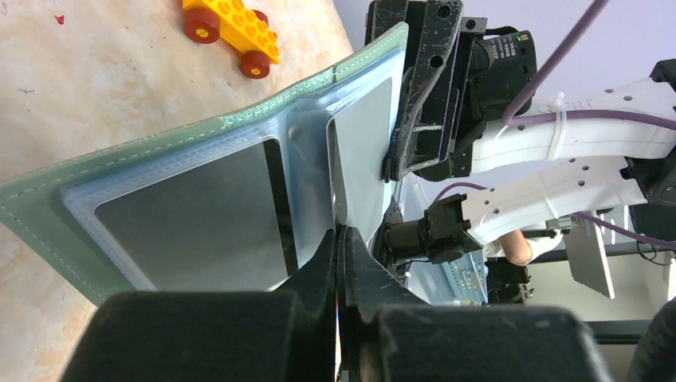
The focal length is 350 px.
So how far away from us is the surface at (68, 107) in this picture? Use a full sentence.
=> In this image, the depth of the surface at (68, 107) is roughly 7.4 inches.
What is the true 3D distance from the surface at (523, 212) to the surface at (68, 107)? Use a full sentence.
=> Measured in 3D, the distance from the surface at (523, 212) to the surface at (68, 107) is 18.4 inches.
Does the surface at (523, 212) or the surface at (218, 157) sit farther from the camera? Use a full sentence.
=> Of the surface at (523, 212) and the surface at (218, 157), the more remote from the camera is the surface at (523, 212).
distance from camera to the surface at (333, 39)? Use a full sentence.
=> The distance from the camera to the surface at (333, 39) is 22.2 inches.
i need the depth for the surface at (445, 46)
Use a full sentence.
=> The surface at (445, 46) has a depth from the camera of 8.1 inches.
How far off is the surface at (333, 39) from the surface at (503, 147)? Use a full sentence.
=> The surface at (503, 147) and the surface at (333, 39) are 13.7 inches apart.
